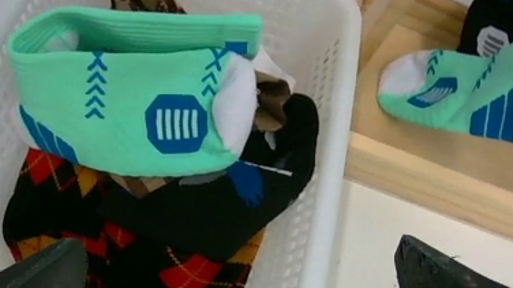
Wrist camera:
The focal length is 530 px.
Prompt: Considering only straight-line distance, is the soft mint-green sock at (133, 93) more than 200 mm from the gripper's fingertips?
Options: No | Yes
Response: Yes

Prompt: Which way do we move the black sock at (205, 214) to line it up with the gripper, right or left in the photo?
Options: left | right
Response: right

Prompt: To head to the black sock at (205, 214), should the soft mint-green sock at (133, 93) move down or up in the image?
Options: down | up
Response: down

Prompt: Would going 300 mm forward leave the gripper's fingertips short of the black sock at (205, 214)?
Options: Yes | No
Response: No

